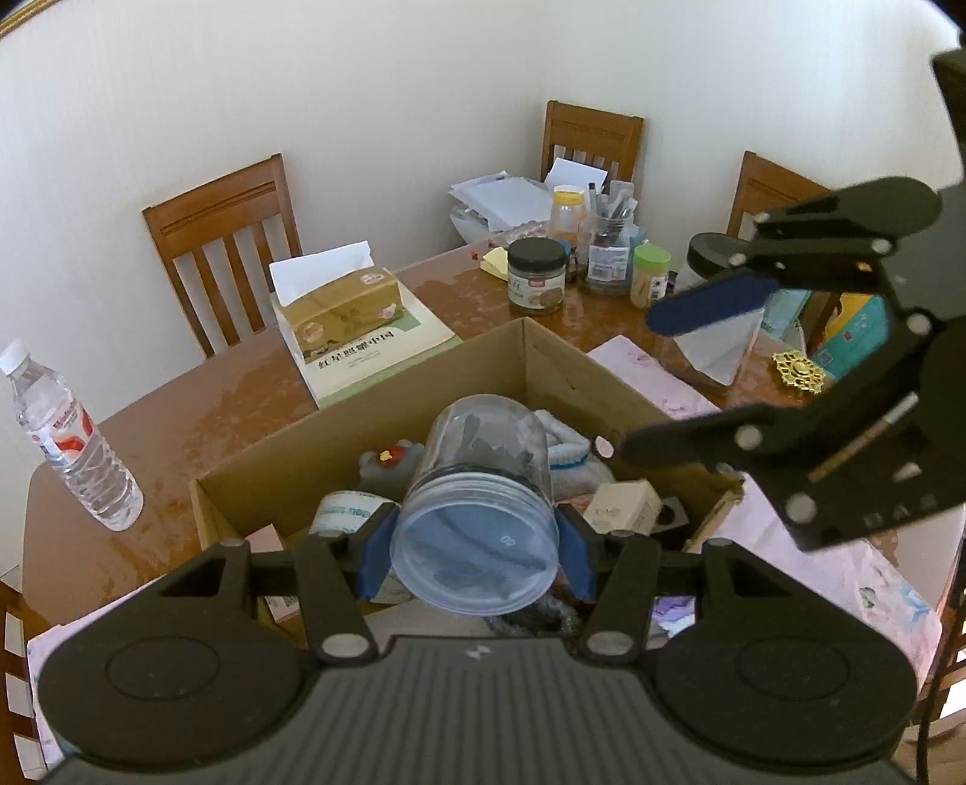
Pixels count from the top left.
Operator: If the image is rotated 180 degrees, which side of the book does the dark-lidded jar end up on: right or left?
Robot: left
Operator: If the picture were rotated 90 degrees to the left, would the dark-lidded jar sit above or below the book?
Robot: above
